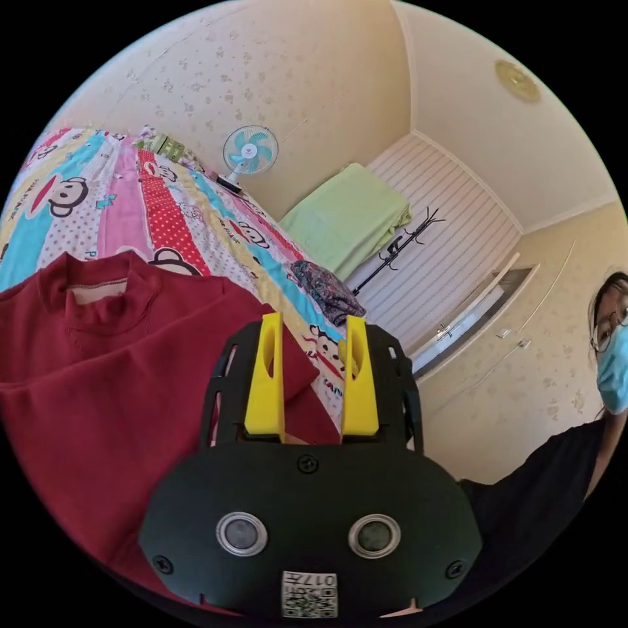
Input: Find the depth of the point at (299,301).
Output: 64cm
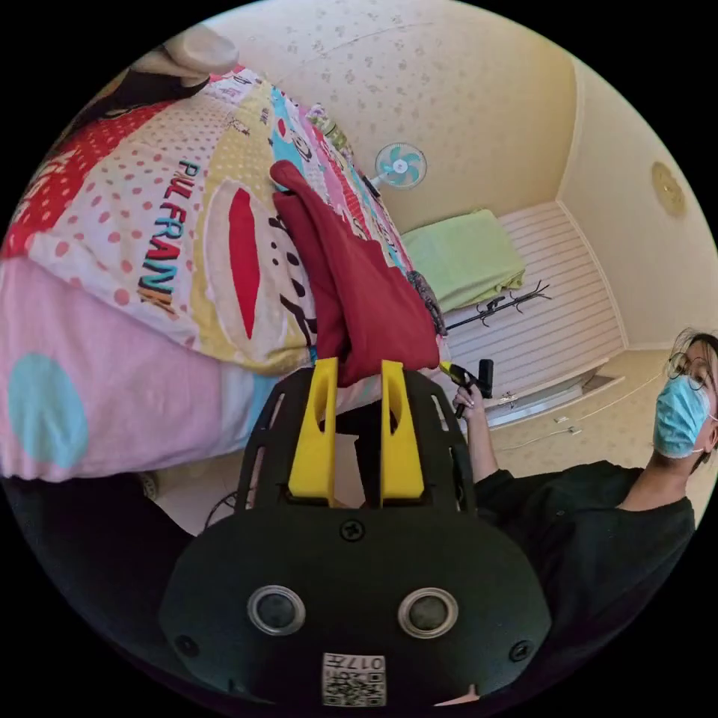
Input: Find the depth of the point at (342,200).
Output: 63cm
